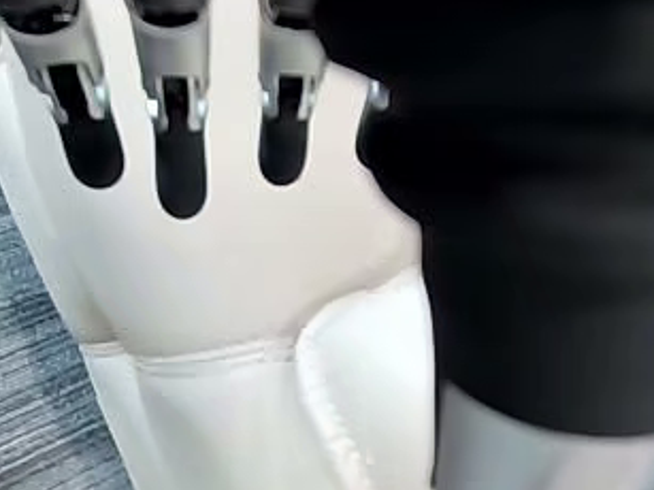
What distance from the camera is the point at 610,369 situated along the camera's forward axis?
6.6 cm

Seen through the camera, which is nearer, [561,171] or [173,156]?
[561,171]

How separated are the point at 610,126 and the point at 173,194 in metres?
0.144

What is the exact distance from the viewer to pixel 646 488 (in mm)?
75

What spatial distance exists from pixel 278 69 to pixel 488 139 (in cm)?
8.5

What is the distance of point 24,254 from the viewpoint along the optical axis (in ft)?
1.887

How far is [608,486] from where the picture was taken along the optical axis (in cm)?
7.3

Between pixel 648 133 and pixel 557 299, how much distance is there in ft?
0.053

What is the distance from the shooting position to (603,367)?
0.066m

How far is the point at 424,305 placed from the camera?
0.252 meters

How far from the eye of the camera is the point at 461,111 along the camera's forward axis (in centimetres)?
6.5

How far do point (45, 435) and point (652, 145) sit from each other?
60.4cm

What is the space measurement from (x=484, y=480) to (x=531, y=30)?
1.89 inches

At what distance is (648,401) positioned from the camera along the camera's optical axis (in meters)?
0.069

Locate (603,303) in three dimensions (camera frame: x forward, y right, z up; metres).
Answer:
(0.063, 0.025, -0.006)

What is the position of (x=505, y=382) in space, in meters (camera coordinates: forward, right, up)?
(0.070, 0.019, -0.015)

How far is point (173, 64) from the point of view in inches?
5.65

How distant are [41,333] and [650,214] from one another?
1.951 feet

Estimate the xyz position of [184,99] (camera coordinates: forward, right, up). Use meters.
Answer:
(0.153, -0.034, 0.034)
